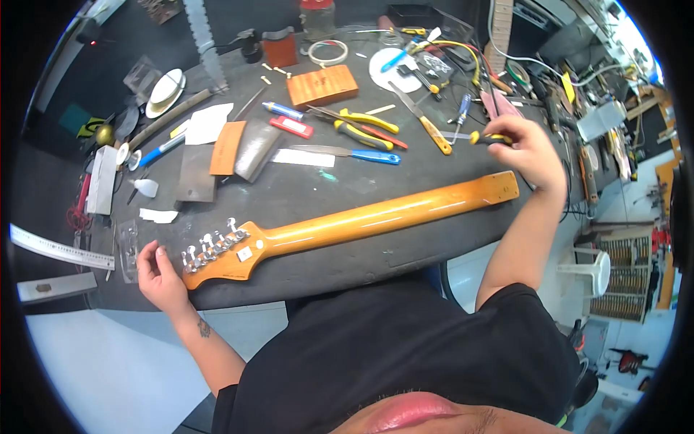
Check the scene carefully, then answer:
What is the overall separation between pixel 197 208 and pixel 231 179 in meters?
0.088

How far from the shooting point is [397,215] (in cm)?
33.7

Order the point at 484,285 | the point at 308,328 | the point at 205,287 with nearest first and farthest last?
the point at 308,328, the point at 205,287, the point at 484,285

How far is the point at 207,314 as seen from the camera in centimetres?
100.7

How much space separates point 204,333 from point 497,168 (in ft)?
2.150

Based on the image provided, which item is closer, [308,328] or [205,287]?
[308,328]

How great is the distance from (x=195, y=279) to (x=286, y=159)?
267mm

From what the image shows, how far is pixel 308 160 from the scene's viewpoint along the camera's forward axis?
0.366m

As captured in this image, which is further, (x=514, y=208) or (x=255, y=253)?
(x=514, y=208)

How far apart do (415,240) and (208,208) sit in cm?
37.1

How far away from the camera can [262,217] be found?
1.138ft

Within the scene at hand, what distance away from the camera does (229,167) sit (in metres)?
0.319

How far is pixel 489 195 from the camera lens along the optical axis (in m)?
0.351

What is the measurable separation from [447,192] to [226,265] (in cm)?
38.6

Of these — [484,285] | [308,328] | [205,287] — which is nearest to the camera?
[308,328]

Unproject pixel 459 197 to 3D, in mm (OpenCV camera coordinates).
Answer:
(185, -30, 346)

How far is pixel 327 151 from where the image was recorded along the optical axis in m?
0.363

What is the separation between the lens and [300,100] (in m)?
0.350

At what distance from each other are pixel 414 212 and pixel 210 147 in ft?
1.180

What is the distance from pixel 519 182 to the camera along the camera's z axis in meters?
0.368

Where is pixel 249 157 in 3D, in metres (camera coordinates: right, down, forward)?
(-0.168, -0.096, 0.332)

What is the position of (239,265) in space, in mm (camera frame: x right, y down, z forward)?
(-172, 77, 308)
